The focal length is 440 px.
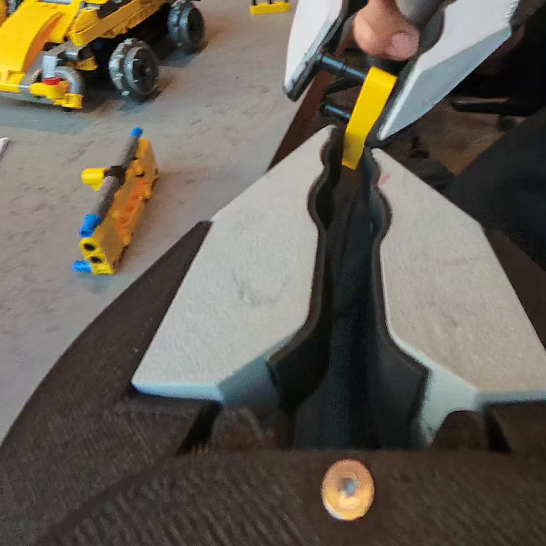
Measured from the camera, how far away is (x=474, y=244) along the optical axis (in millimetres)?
85

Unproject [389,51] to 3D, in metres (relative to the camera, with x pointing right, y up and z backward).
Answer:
(0.059, 0.111, -0.196)

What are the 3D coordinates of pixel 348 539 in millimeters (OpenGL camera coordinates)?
(9, -27, -52)

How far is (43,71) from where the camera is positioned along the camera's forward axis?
275 mm

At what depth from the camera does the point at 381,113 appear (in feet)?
0.404

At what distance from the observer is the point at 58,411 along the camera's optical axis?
0.239ft

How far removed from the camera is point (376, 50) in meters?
0.201

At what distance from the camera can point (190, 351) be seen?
77 mm

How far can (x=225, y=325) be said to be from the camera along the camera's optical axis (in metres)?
0.079

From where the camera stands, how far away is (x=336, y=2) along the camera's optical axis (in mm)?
118

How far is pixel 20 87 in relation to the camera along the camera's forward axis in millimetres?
273

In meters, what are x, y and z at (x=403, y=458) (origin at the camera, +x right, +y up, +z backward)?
(0.016, -0.022, -0.056)
